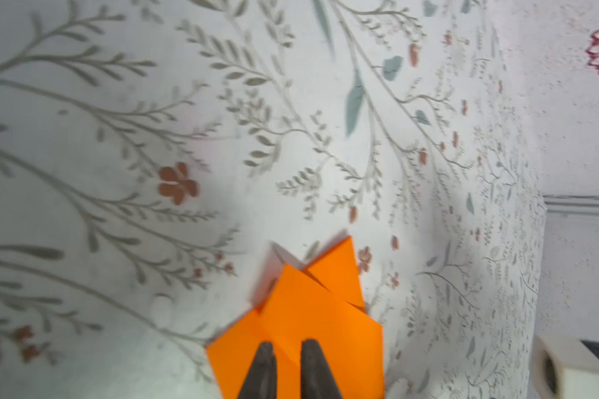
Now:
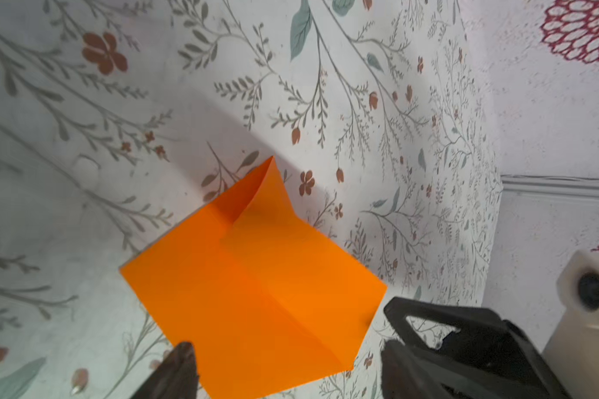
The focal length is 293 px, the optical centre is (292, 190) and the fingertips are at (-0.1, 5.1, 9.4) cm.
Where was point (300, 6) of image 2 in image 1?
[353, 83]
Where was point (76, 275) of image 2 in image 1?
out of view
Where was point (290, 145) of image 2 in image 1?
[348, 225]
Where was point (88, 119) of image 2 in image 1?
[162, 255]
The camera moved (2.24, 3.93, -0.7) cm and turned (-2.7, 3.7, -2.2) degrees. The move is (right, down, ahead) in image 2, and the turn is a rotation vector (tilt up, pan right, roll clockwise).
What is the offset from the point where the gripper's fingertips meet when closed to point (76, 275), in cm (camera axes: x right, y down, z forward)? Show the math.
Same point in image 1: out of view, so can't triangulate
Depth by eye ≈ 10.9 cm
Right of the camera ≈ -8.0 cm
Down from the camera ≈ 3.0 cm
Offset = (right, down, depth) - fingertips = (-8.0, 3.0, 10.9) - (-0.1, 5.1, 9.4) = (-7.9, -2.1, 1.5) cm
Would closing now pinch that exact spot? no
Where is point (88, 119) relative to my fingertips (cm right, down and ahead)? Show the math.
Same point in image 1: (162, 255)
Lens distortion: small
Without the rotation = (162, 255) rotated by (2.7, -3.7, 2.2) degrees = (138, 237)
Shift in y = 237 - 119 = 118 px
Pixels from centre = 237 - 190 = 47 px
Depth = (focal length * move down - pixels from centre * move ahead) / shift = (293 * 3.93 - 47 * (-0.7)) / 118 = (1151.49 - (-32.9)) / 118 = 1184.39 / 118 = 10.0 cm
Right of the camera = (x - centre x) * depth / focal length = (88 - 292) * 10.0 / 293 = -7.0 cm
Down from the camera = (y - centre y) * depth / focal length = (119 - 190) * 10.0 / 293 = -2.4 cm
Offset = (right, down, depth) - fingertips = (-7.0, -2.4, 10.0) - (-0.1, 5.1, 9.4) = (-6.9, -7.5, 0.6) cm
Would closing now pinch that exact spot? no
